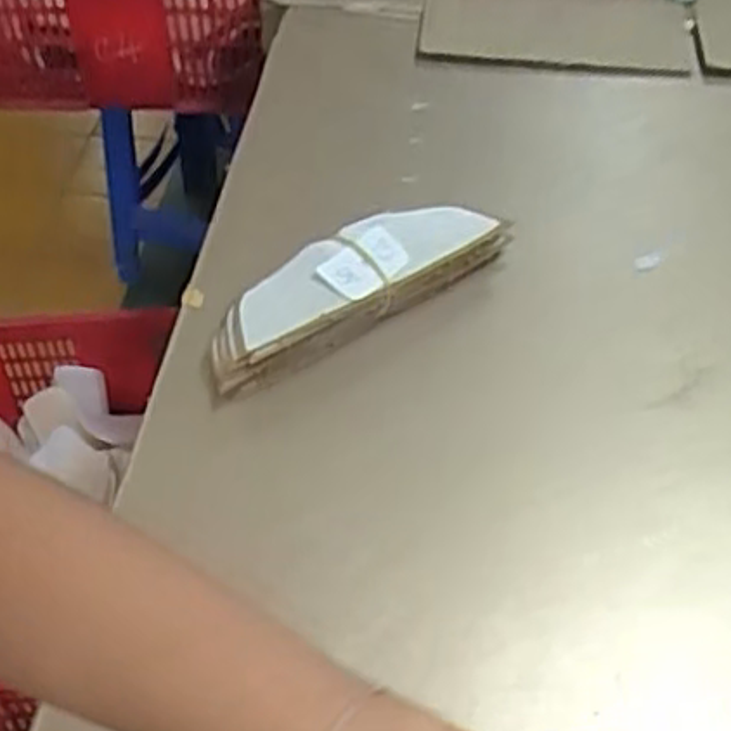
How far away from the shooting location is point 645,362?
0.559 metres

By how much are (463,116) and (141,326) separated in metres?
0.695

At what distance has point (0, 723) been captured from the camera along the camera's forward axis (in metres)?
1.046

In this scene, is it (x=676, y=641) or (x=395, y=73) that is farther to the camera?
(x=395, y=73)

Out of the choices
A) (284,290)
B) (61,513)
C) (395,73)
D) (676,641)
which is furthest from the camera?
(395,73)

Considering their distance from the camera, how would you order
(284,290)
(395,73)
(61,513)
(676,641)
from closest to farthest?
1. (61,513)
2. (676,641)
3. (284,290)
4. (395,73)

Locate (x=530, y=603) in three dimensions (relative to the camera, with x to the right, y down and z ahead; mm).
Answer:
(76, 110, 441)

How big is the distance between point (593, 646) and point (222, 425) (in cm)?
22.9

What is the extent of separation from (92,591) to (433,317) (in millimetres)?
329

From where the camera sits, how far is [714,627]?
0.434m

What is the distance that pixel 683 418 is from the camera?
1.746 ft

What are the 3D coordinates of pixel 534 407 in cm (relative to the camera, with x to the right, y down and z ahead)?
(9.0, 2.6, 53.7)

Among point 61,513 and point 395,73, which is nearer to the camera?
point 61,513

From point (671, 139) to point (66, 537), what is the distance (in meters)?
0.536

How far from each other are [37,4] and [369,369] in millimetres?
833

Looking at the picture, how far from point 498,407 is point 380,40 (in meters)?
0.387

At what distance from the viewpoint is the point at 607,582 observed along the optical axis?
45.2 cm

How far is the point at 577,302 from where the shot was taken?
600 millimetres

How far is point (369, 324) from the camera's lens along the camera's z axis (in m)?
0.570

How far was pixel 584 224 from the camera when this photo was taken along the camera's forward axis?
653 mm

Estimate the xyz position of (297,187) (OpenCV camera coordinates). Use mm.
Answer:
(-51, -122, 748)

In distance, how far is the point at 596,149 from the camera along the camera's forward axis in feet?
2.314

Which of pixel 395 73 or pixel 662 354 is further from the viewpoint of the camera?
pixel 395 73
